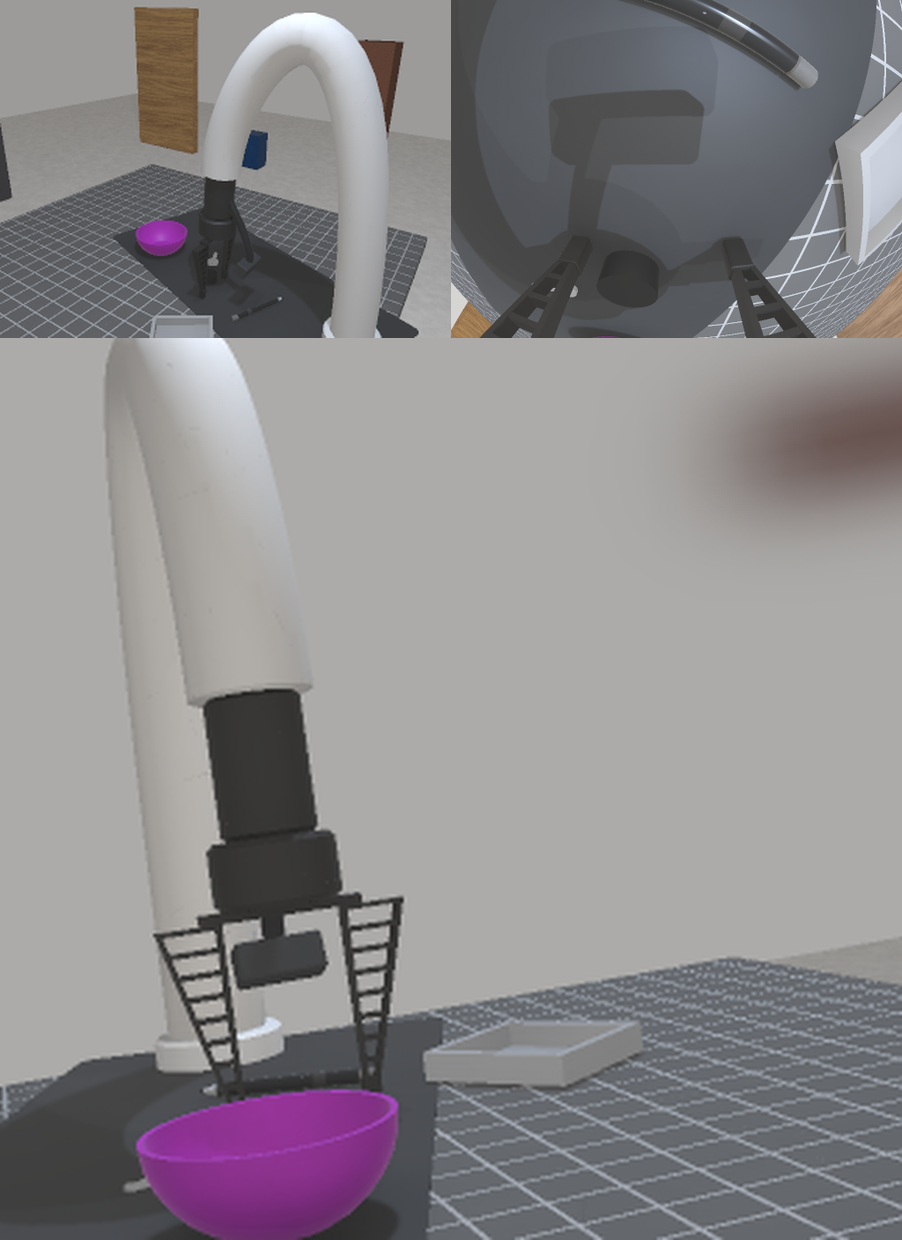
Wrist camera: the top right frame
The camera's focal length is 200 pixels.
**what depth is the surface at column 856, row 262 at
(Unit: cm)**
Close to 8.9 centimeters.

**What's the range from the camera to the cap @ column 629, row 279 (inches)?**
It's 3.0 inches away.

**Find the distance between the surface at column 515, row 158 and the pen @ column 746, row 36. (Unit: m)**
Estimated: 0.107 meters.

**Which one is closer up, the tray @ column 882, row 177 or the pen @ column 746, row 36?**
Looks like the pen.

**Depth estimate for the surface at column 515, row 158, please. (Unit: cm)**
Somewhere near 7.2 centimeters.

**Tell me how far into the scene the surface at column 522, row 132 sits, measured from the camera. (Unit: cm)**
Close to 6.8 centimeters.

